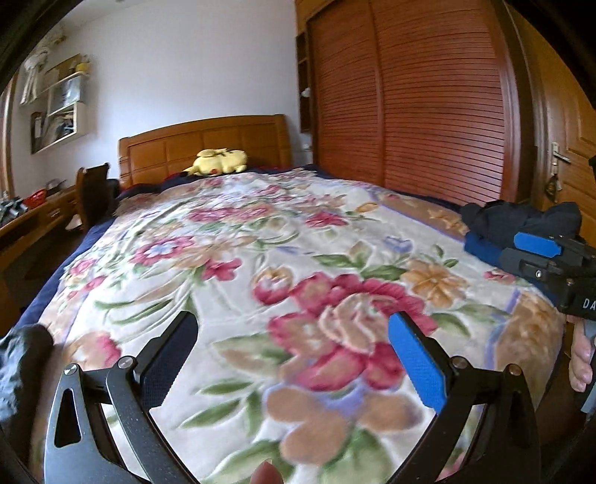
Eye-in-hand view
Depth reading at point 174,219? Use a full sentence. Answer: Measured from the camera, point 174,219 is 34 inches away.
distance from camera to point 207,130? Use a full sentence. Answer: Measured from the camera, point 207,130 is 60 inches away.
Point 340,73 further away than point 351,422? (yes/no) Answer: yes
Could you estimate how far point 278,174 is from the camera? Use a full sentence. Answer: From where the picture was taken, point 278,174 is about 62 inches away.
